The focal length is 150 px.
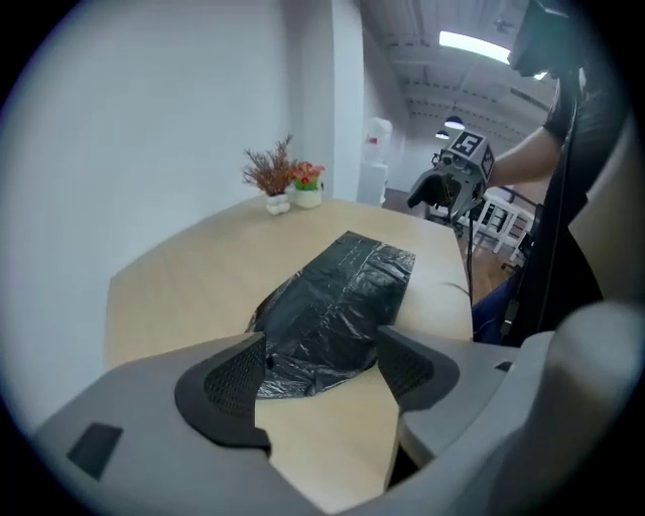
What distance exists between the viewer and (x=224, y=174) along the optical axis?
0.644 metres

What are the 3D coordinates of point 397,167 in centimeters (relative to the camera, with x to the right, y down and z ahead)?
(202.6, -232.5, 334.4)

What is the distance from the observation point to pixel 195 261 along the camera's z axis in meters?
0.391

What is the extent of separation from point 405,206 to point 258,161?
311.1 cm

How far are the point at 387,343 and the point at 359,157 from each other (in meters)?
1.522

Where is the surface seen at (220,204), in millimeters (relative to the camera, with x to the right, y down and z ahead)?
(-516, -281, 691)

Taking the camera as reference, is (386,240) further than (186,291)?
Yes

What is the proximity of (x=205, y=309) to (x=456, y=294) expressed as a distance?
1.819 ft

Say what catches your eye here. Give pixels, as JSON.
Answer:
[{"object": "bag", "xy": [339, 303]}]

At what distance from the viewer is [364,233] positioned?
47.7 centimetres

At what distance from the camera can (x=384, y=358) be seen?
7.8cm

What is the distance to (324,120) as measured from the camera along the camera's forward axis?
80.1 cm

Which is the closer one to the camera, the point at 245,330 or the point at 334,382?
the point at 334,382

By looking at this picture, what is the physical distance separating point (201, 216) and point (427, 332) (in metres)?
0.939

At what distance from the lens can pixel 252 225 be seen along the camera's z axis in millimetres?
551

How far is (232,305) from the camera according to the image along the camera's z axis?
0.280 metres

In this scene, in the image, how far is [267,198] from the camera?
556 mm

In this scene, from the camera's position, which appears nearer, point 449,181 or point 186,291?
point 449,181
